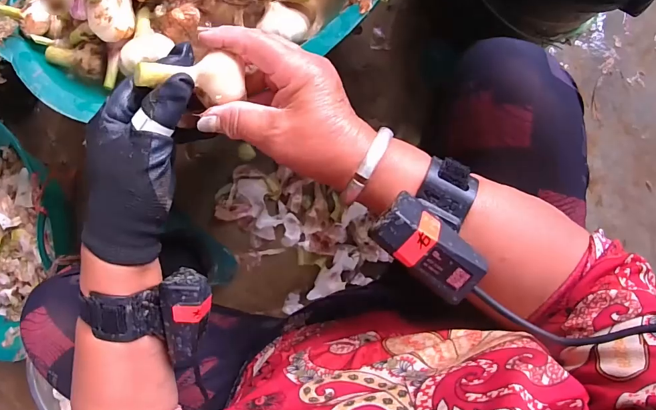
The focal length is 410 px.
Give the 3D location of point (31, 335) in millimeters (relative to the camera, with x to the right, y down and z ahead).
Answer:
(-292, 152, 327)

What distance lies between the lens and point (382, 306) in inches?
13.92

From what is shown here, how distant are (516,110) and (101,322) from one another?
32.9cm

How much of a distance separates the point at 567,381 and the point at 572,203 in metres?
0.15

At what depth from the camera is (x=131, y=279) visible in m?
0.26

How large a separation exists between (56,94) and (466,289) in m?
0.44

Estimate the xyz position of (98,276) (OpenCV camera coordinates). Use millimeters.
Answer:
(-155, 56, 251)

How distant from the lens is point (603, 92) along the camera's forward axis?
2.223 feet

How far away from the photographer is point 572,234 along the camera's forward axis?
0.802 feet

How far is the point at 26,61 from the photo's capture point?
14.92 inches

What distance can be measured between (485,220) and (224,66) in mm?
196

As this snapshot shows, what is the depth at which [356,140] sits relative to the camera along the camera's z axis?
0.824 ft

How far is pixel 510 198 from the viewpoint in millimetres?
253

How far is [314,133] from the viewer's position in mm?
242

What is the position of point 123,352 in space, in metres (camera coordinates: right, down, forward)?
(-0.141, 0.113, 0.258)

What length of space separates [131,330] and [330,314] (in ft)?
0.58

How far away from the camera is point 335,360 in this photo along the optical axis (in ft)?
0.90
